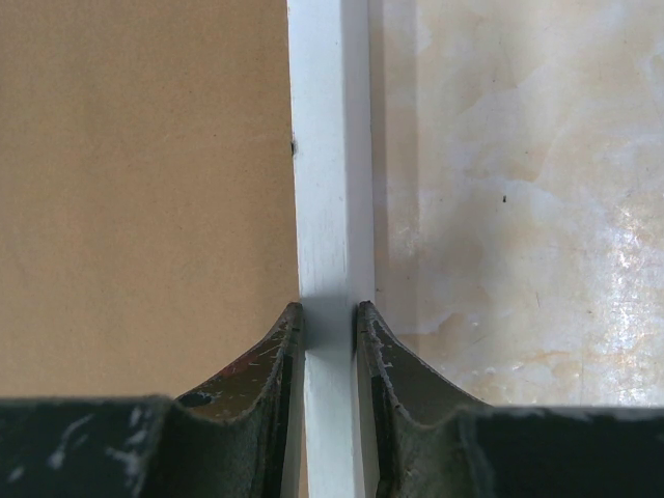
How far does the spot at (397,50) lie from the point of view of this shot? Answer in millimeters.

Close to 150mm.

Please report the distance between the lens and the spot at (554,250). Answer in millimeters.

Its depth is about 138mm.

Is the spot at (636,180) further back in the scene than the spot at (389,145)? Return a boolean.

false

